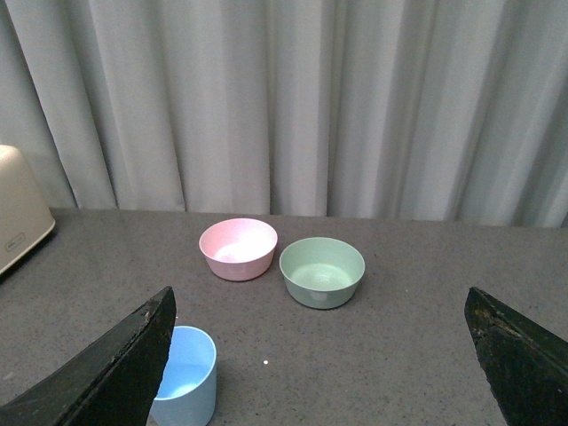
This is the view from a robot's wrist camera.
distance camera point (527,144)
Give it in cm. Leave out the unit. 60.6
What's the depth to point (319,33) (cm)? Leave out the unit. 53.8
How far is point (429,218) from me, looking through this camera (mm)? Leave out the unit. 721
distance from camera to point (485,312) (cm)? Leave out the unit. 9.0
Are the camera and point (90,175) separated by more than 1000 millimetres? No
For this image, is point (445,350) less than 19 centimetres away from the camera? No
